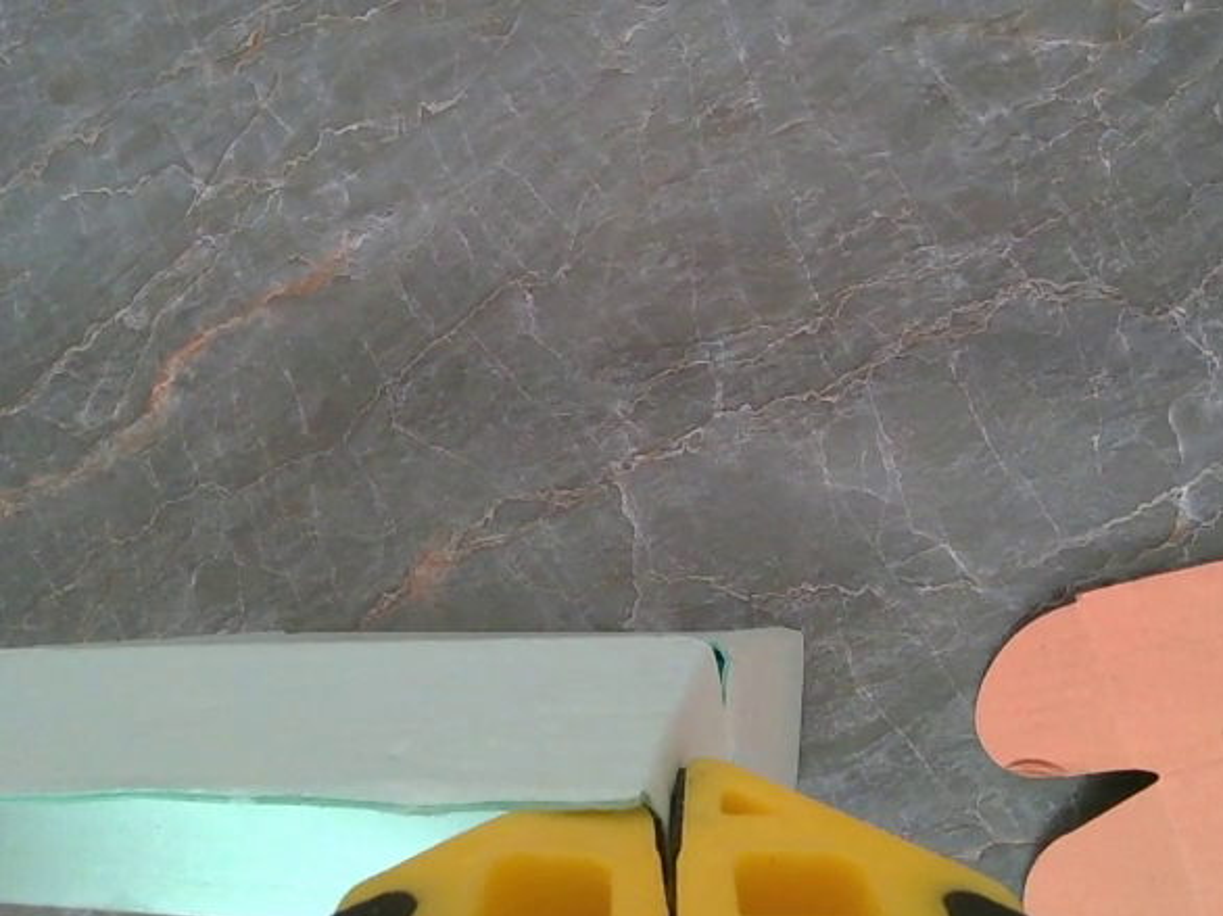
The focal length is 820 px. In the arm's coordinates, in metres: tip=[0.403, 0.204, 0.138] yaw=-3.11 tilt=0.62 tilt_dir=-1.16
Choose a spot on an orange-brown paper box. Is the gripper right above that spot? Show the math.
Orange-brown paper box: pixel (1190, 677)
Where the gripper would land: (796, 688)
Error right in the picture ≈ 0.086 m
Error up in the picture ≈ 0.005 m
Picture right, in the arm's axes = (cos(yaw), sin(yaw)) = (cos(-3.11), sin(-3.11)) = (-1.000, -0.032)
Picture up, in the arm's axes = (-sin(yaw), cos(yaw)) = (0.032, -1.000)
Move = error right × picture right + error up × picture up = 0.086 × (-1.000, -0.032) + 0.005 × (0.032, -1.000) = (-0.086, -0.008) m
Goal = tip + move = (0.403, 0.204) + (-0.086, -0.008) = (0.317, 0.196) m
Length of the move = √((-0.086)² + (-0.008)²) = 0.086 m
Lined up (within 0.02 m)? 0.086 ≥ 0.02, so no
